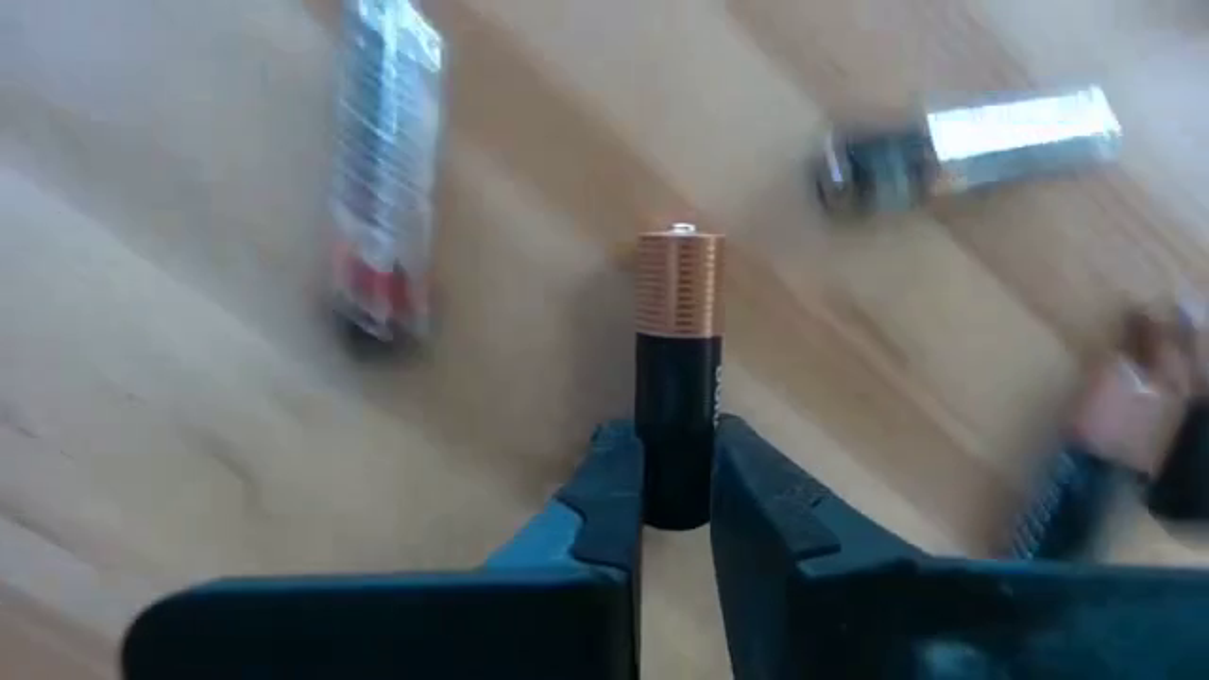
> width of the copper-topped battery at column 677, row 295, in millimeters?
13
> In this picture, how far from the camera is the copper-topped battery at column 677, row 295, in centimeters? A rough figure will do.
10
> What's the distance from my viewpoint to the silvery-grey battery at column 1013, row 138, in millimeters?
120
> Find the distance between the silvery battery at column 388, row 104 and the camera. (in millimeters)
96
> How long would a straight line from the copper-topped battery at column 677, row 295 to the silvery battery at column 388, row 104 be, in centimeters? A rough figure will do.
5
